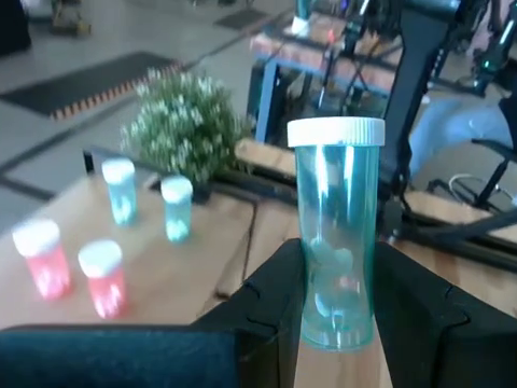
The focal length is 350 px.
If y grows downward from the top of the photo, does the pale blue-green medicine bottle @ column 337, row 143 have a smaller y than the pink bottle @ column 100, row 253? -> Yes.
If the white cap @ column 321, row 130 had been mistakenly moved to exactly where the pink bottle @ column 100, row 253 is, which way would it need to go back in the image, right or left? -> Right.
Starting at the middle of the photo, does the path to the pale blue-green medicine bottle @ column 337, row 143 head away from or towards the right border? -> Towards.
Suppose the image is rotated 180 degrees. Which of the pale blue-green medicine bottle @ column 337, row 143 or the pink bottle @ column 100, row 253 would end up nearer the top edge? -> The pink bottle.
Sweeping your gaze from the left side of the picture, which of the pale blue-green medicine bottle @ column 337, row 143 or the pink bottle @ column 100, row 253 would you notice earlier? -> The pink bottle.
